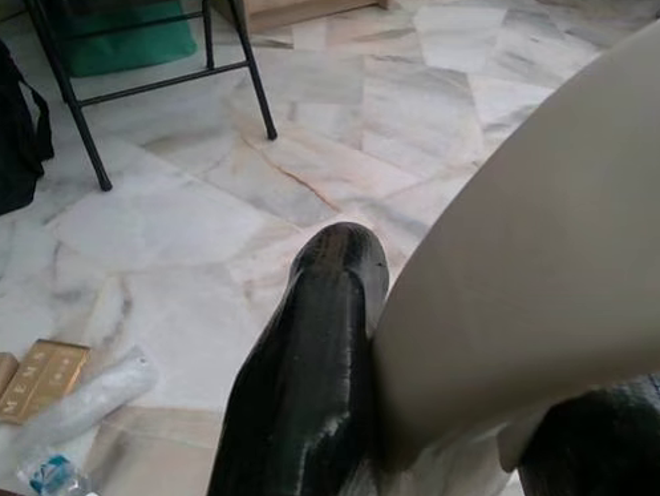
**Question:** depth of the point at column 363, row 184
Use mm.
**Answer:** 1186 millimeters.

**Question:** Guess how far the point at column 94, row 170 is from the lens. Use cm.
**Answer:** 119.3 centimeters.

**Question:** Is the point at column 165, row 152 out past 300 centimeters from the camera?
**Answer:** No.

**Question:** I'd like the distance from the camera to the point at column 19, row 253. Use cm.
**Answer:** 102.4 centimeters.

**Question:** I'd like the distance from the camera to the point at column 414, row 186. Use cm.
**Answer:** 118.7 centimeters.

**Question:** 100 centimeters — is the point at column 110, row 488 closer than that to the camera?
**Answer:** Yes.

